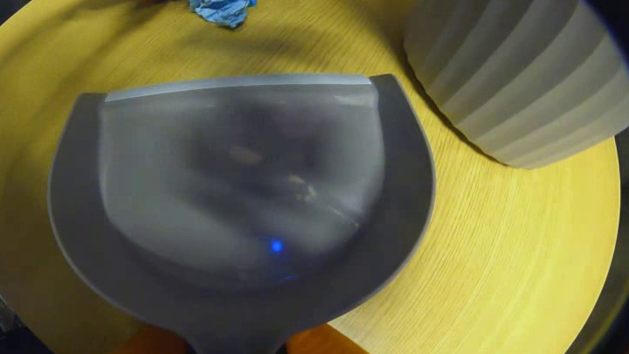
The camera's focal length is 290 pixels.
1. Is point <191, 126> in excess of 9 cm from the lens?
yes
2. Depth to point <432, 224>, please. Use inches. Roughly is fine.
Approximately 7 in.
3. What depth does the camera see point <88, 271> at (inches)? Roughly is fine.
Looks like 3 in.
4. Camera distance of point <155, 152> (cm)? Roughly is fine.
About 14 cm.
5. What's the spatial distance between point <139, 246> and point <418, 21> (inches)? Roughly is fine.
About 10 in apart.
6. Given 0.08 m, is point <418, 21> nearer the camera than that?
no
